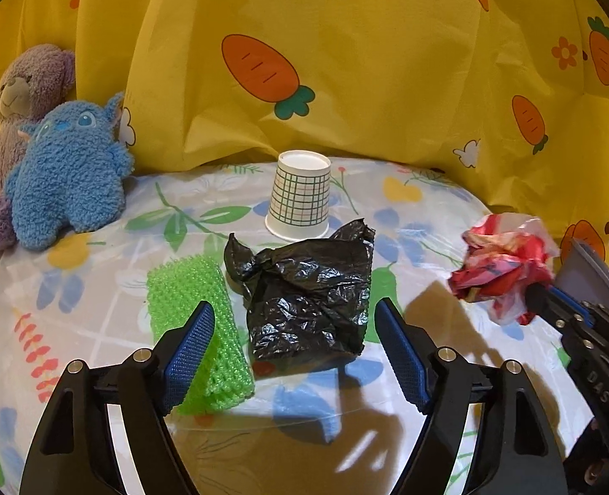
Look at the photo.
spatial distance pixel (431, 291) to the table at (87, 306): 320 mm.
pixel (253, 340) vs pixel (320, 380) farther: Pixel (320, 380).
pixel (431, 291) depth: 228 mm.
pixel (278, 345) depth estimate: 129 mm.
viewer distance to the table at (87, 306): 159 mm.
